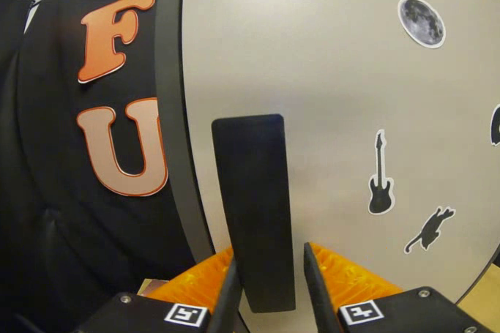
Q: Give your best guess for how wide the black vertical bar handle @ <250, 135> is.
A. 3cm
B. 2cm
C. 5cm
A: A
Q: What depth would a depth sensor at the camera report for the black vertical bar handle @ <250, 135>?
A. 10cm
B. 18cm
A: A
